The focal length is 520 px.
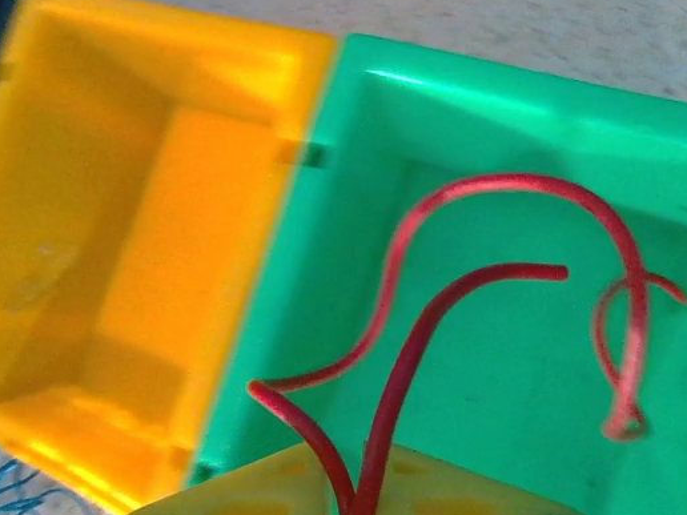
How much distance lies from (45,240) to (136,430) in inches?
3.47

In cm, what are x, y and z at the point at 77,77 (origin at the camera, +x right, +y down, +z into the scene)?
(-10.0, -6.7, 19.5)

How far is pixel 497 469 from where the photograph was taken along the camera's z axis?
0.18m

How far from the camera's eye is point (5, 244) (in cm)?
19.0

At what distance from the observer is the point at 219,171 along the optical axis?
9.24 inches

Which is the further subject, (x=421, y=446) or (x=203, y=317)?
(x=203, y=317)

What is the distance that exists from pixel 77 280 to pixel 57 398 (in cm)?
5.3

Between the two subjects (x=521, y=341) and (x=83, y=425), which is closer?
(x=521, y=341)

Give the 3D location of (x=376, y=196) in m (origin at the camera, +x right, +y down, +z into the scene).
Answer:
(0.011, -0.020, 0.176)

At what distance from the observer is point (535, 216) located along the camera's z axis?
0.626ft

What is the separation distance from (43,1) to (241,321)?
0.13 meters

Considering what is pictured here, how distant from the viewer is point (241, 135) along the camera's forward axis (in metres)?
0.23

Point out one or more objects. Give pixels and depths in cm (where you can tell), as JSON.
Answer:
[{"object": "separate red cable", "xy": [444, 308]}, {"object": "green bin", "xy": [483, 121], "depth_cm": 13.9}]

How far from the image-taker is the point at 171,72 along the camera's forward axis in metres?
0.20

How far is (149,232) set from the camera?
241mm

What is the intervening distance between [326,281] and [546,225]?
8.8 cm

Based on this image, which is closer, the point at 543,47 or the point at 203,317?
the point at 543,47

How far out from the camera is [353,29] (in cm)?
22.9
